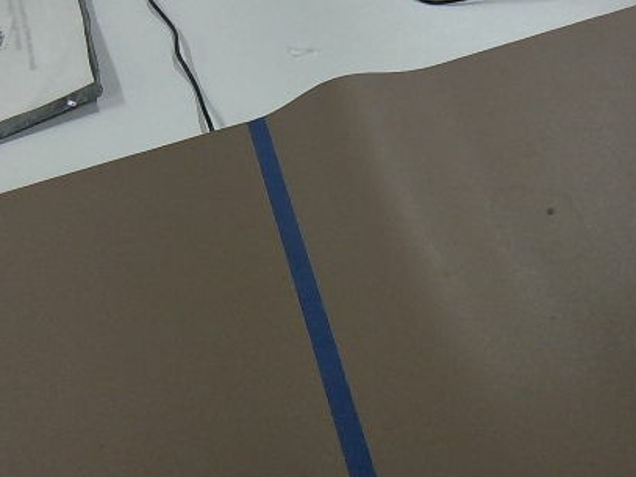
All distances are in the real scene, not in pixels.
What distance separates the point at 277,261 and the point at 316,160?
0.063 m

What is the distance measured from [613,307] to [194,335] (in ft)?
0.605

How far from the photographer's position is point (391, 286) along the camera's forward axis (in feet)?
1.074

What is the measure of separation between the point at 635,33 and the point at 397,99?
5.48 inches

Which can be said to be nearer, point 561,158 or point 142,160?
point 561,158

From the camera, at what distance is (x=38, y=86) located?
610 millimetres

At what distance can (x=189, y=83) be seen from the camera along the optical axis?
1.932 feet

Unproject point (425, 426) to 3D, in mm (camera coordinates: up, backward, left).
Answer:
(-75, -288, -43)

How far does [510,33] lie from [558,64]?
190mm

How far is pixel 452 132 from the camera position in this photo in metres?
0.374

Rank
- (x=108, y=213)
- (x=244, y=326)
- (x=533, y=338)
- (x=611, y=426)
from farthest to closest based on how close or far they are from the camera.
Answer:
(x=108, y=213) > (x=244, y=326) > (x=533, y=338) > (x=611, y=426)

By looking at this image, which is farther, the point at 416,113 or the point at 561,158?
the point at 416,113

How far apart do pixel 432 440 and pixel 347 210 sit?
12.2 centimetres

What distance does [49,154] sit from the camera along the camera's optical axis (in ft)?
1.866

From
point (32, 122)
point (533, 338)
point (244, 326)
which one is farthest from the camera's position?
point (32, 122)

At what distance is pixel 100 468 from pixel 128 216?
0.422 ft

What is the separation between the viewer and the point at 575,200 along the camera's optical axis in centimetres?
33.7

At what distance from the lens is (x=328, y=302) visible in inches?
12.95

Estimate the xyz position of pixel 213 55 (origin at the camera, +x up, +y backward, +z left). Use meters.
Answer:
(0.149, -0.603, 0.085)

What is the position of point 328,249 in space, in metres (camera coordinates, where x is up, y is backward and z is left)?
(-0.005, -0.345, -0.005)

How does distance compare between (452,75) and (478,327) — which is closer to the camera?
(478,327)

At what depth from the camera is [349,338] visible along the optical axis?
12.47 inches

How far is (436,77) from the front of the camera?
0.397m
